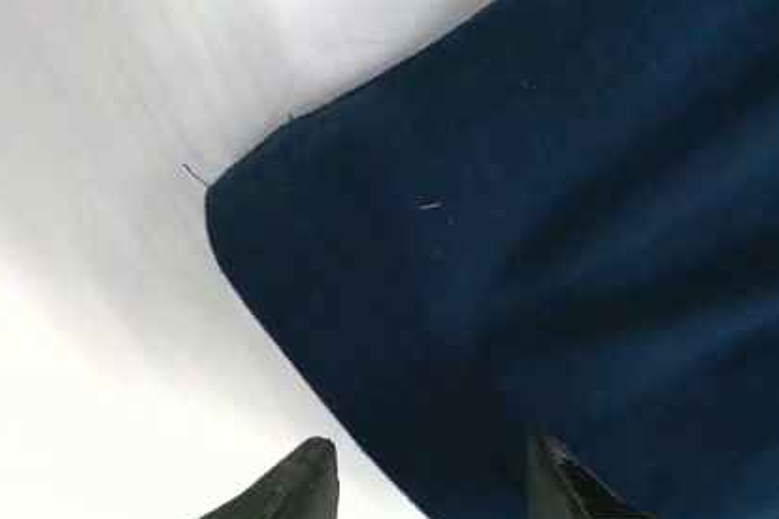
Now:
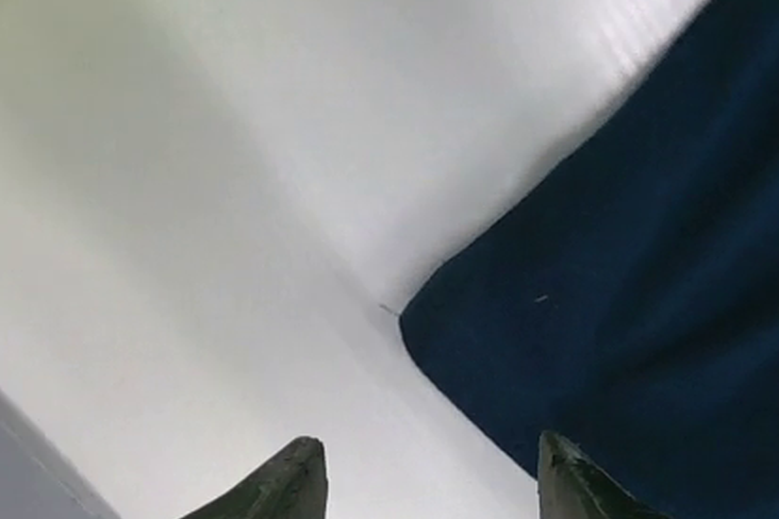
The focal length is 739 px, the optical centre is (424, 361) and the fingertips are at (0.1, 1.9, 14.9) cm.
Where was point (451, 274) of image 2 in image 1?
[299, 139]
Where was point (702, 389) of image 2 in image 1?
[614, 373]
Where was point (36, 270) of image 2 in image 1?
out of view
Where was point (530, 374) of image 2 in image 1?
[388, 311]
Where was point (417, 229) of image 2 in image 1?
[259, 56]
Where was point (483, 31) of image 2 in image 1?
out of view
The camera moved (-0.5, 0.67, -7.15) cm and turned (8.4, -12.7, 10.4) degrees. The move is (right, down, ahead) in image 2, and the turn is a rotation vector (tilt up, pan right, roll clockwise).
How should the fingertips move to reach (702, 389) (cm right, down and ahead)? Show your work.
Same point in image 1: (614, 373)
Lens distortion: small
Corrected for the turn = (614, 373) rotated by (-8.4, 12.7, -10.4) degrees = (814, 434)
Shift in x = 814 - 702 = 112 px
Pixels from centre = 814 - 424 = 390 px
Depth = (focal length * move right - pixels from centre * move ahead) / shift = (739 * (-0.5) - 390 * (-7.15)) / 112 = (-369.5 - (-2788.5)) / 112 = 2419 / 112 = 21.6 cm
Right of the camera = (x - centre x) * depth / focal length = (702 - 424) * 21.6 / 739 = 8.1 cm
Down from the camera = (y - centre y) * depth / focal length = (389 - 361) * 21.6 / 739 = 0.8 cm
From the fingertips = (right, down, depth) - fingertips = (8.1, 0.8, 21.6) - (0.1, 1.9, 14.9) = (8.0, -1.1, 6.7) cm
Would closing now pinch that exact spot? no
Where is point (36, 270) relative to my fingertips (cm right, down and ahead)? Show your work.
Same point in image 1: out of view, so can't triangulate
Estimated depth: about 24.1 cm
Right of the camera: about -12.8 cm
Down from the camera: about -3.0 cm
From the fingertips = (right, down, depth) - fingertips = (-12.8, -3.0, 24.1) - (0.1, 1.9, 14.9) = (-12.9, -4.9, 9.2) cm
Would closing now pinch that exact spot? no
